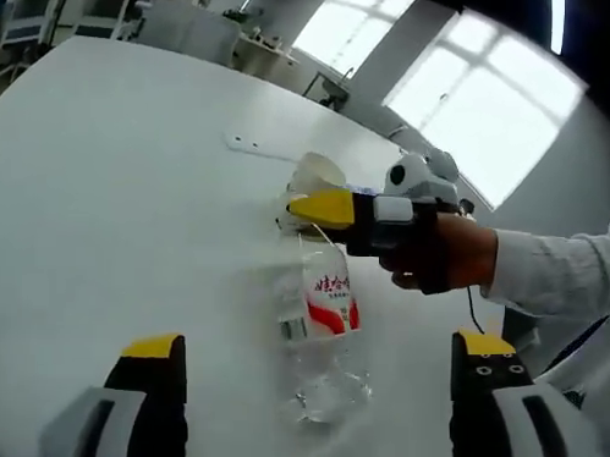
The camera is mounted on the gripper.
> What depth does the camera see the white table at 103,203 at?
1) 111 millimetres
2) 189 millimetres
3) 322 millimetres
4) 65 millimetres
2
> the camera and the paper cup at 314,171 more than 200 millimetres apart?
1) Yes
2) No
1
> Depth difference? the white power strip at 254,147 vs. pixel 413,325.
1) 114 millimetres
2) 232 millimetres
1
